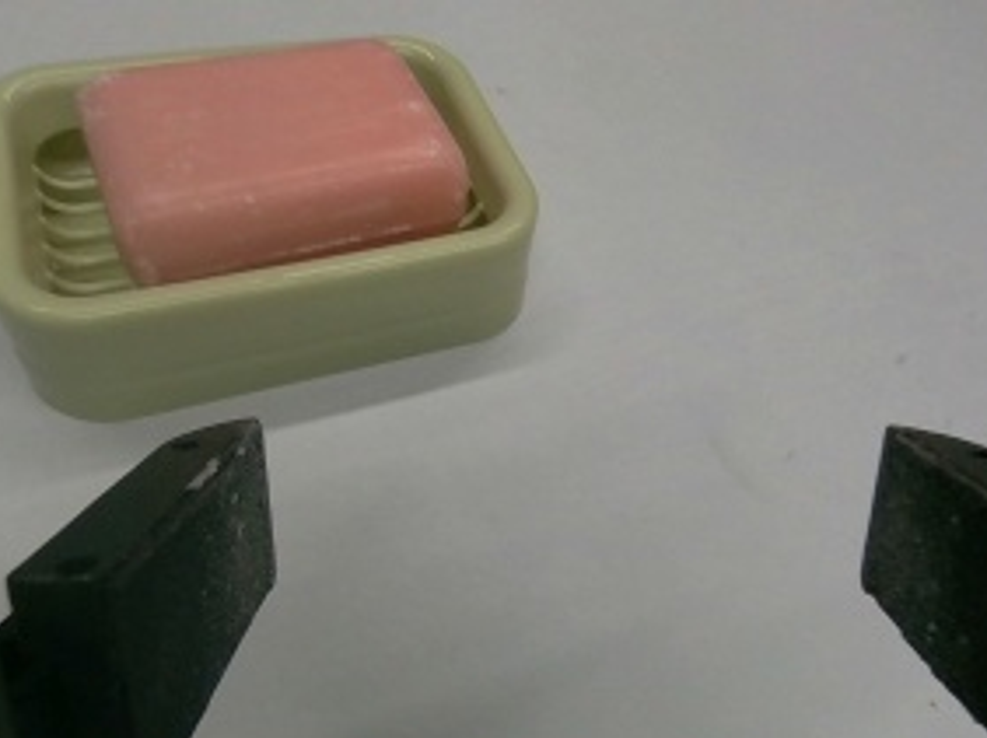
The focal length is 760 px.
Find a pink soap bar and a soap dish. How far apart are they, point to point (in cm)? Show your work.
Pink soap bar: at (278, 155), depth ≈ 16.1 cm
Soap dish: at (134, 351), depth ≈ 15.7 cm
Offset across the image ≈ 5.1 cm
Depth offset = 16.1 − 15.7 = 0.4 cm
Total distance = √(offset across the image² + depth offset²) = √(5.1² + 0.4²) = 5.1 cm
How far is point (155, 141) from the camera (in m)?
0.157
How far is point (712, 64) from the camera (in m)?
0.288
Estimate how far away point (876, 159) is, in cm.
27.1
